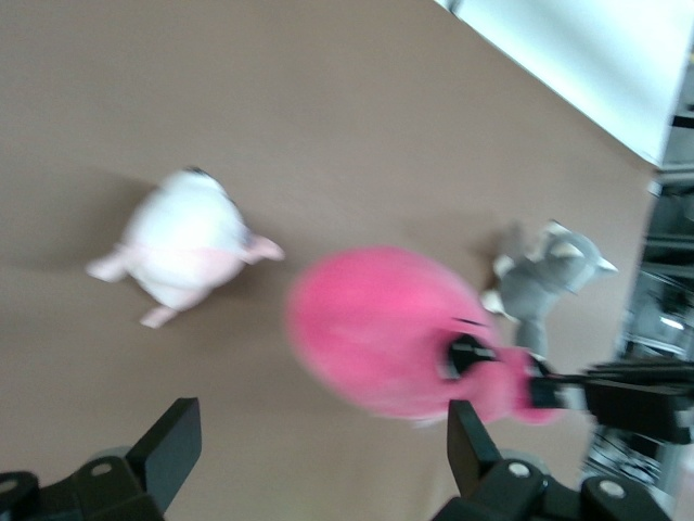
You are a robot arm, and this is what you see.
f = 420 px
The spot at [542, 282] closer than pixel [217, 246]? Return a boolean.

False

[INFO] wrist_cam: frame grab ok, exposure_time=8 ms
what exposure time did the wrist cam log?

The wrist cam logged an exposure time of 8 ms.

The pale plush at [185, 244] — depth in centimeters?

About 36.9 centimeters.

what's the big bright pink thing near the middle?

It's a pink plush toy.

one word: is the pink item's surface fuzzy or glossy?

fuzzy

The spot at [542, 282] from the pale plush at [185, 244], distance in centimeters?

61.2 centimeters

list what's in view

three plush toys, black gripper parts, tan surface

